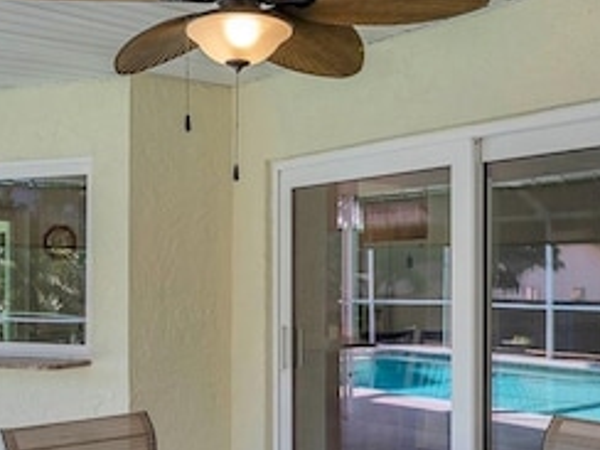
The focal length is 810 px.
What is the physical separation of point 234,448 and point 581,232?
222 centimetres

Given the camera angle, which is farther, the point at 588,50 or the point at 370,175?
the point at 370,175

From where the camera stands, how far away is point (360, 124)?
12.5ft

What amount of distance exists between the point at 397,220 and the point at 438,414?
89cm

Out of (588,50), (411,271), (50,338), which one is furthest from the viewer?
(50,338)

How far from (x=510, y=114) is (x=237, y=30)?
1.65 m

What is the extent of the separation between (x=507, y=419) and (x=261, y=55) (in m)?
1.99

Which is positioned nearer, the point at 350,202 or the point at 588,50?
the point at 588,50

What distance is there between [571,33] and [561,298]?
98 centimetres

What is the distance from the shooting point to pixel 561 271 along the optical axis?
3150mm

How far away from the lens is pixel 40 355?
4.28m

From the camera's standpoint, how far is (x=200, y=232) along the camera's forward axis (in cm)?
434

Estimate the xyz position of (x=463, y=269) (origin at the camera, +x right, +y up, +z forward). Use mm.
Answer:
(666, -191, 3387)

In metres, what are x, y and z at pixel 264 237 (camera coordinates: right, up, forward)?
(-0.20, -0.07, 4.29)

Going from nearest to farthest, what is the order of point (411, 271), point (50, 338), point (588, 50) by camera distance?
point (588, 50)
point (411, 271)
point (50, 338)

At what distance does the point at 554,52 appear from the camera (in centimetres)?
312

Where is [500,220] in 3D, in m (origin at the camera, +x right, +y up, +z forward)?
(0.80, 0.01, 3.35)

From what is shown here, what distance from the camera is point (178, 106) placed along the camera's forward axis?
432cm

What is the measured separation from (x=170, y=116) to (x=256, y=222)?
0.72m

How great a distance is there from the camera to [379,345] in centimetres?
385

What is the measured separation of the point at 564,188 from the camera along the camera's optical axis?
10.4ft

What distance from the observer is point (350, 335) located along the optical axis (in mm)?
3987

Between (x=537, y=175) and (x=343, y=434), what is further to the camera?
(x=343, y=434)
